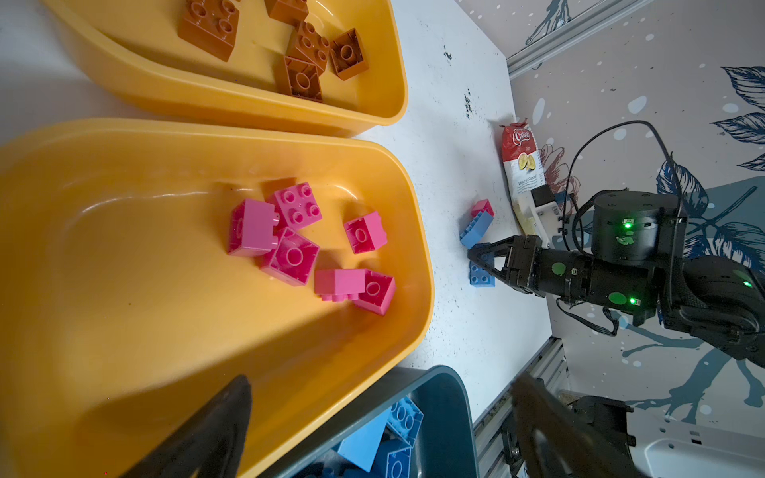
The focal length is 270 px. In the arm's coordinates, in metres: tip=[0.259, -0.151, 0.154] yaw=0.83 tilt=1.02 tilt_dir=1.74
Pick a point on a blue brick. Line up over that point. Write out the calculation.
Blue brick: pixel (357, 449)
Where the gripper would land: (243, 349)
Error right in the image: about 0.080 m
Error up in the image: about -0.070 m
Image right, in the arm's axes = (cos(yaw), sin(yaw)) = (cos(0.83), sin(0.83)) = (0.675, 0.738)
Image up, in the arm's axes = (-sin(yaw), cos(yaw)) = (-0.738, 0.675)
Move = error right * image right + error up * image up = 0.080 * (0.675, 0.738) + (-0.070) * (-0.738, 0.675) = (0.106, 0.012) m
Target = tip + move = (0.259, -0.151) + (0.106, 0.012) = (0.365, -0.139) m
Length of the move = sqrt(0.106^2 + 0.012^2) = 0.107 m
Lined up before moving (within 0.02 m)? 0.107 >= 0.02, so no
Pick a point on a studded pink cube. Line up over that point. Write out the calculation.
Studded pink cube: pixel (365, 231)
Where the gripper would land: (243, 349)
Error right in the image: about 0.088 m
Error up in the image: about 0.092 m
Image right, in the arm's axes = (cos(yaw), sin(yaw)) = (cos(0.83), sin(0.83)) = (0.675, 0.738)
Image up, in the arm's axes = (-sin(yaw), cos(yaw)) = (-0.738, 0.675)
Move = error right * image right + error up * image up = 0.088 * (0.675, 0.738) + 0.092 * (-0.738, 0.675) = (-0.008, 0.127) m
Target = tip + move = (0.259, -0.151) + (-0.008, 0.127) = (0.251, -0.024) m
Length of the move = sqrt((-0.008)^2 + 0.127^2) = 0.127 m
Lined up before moving (within 0.02 m)? 0.127 >= 0.02, so no
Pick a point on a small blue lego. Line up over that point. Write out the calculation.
Small blue lego: pixel (479, 224)
Where the gripper would land: (243, 349)
Error right in the image: about 0.326 m
Error up in the image: about 0.149 m
Image right, in the arm's axes = (cos(yaw), sin(yaw)) = (cos(0.83), sin(0.83)) = (0.675, 0.738)
Image up, in the arm's axes = (-sin(yaw), cos(yaw)) = (-0.738, 0.675)
Move = error right * image right + error up * image up = 0.326 * (0.675, 0.738) + 0.149 * (-0.738, 0.675) = (0.110, 0.341) m
Target = tip + move = (0.259, -0.151) + (0.110, 0.341) = (0.369, 0.190) m
Length of the move = sqrt(0.110^2 + 0.341^2) = 0.358 m
Lined up before moving (within 0.02 m)? 0.358 >= 0.02, so no
